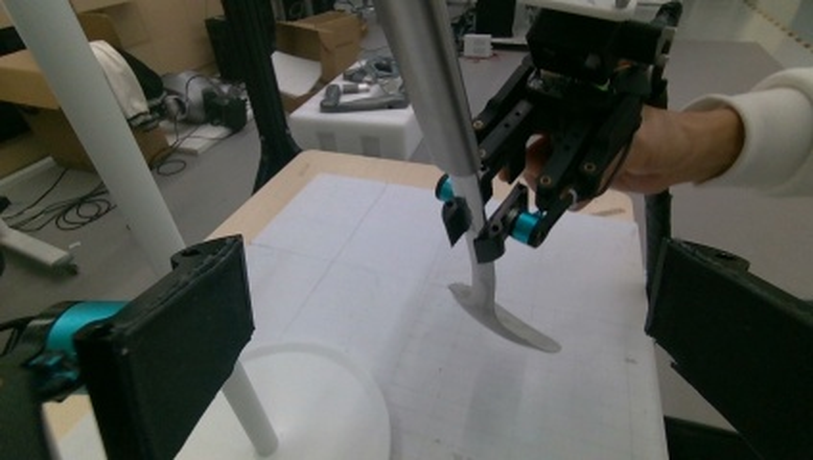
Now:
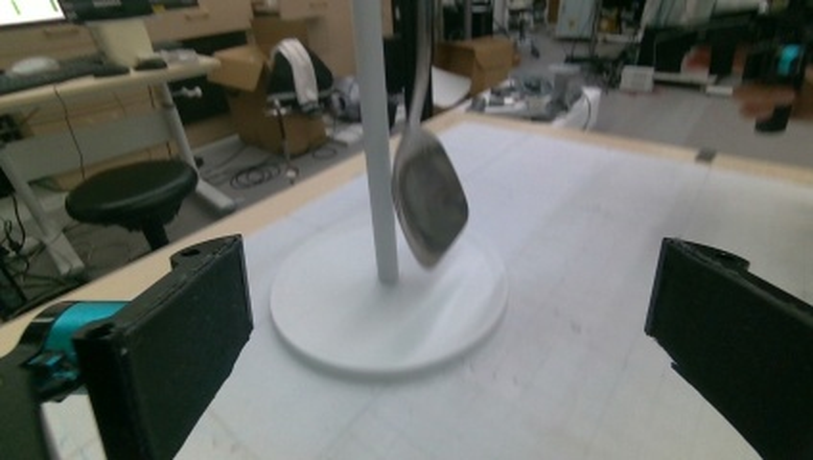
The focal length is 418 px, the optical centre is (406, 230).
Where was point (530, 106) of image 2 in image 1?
[384, 89]
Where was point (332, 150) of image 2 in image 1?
[181, 162]
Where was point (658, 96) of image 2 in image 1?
[498, 60]
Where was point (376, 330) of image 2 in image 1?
out of view
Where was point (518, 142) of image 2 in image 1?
[377, 199]
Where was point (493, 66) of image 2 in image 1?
[341, 43]
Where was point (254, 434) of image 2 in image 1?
out of view
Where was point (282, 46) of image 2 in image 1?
[85, 52]
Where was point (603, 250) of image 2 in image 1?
[471, 342]
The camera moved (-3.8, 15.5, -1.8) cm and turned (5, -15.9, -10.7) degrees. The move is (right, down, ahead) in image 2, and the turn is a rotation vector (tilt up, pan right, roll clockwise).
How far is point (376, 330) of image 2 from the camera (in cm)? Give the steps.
Same point in image 1: out of view, so can't triangulate
Estimated depth ≈ 32.0 cm
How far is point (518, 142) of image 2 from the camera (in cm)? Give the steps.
Same point in image 1: (377, 199)
Lens distortion: small
Without the rotation = (377, 199) rotated by (-5, 15.9, 10.7) degrees = (497, 241)
Shift in y = 241 - 142 = 99 px
Pixels from centre = 241 - 230 = 11 px
Depth = (focal length × move down - pixels from centre × move ahead) / shift = (418 × 15.5 - 11 × (-1.8)) / 99 = (6479 - (-19.8)) / 99 = 6498.8 / 99 = 65.6 cm
